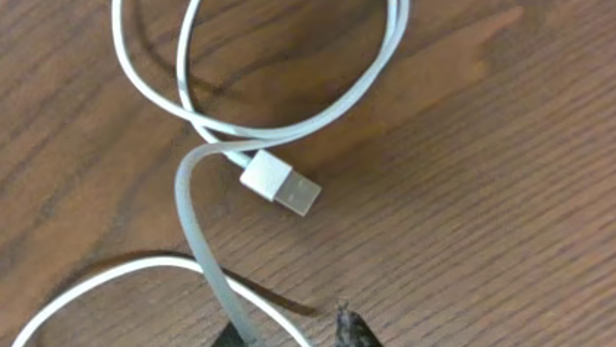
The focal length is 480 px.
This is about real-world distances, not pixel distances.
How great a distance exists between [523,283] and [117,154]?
0.150 metres

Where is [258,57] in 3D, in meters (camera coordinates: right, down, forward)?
(-0.018, -0.042, 0.174)

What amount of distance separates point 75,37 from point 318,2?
0.092m

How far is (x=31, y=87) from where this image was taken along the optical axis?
17.5 cm

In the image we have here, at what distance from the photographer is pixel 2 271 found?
167 mm

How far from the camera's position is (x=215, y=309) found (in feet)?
0.537

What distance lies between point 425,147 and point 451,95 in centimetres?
2.0

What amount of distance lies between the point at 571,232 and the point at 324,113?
9.3cm

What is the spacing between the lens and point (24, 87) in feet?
0.576

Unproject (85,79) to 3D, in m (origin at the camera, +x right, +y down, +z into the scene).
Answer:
(-0.083, -0.035, 0.175)

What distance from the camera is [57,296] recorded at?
16.6 centimetres

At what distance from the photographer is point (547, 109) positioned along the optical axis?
0.169 meters

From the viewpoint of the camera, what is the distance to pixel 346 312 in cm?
16.3

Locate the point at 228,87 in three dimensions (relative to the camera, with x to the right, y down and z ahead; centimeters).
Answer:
(-2.9, -3.1, 17.3)

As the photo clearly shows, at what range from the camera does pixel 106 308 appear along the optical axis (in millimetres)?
165

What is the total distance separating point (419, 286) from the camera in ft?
0.535

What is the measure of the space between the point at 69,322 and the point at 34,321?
0.013 m

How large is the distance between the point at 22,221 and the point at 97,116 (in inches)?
1.89
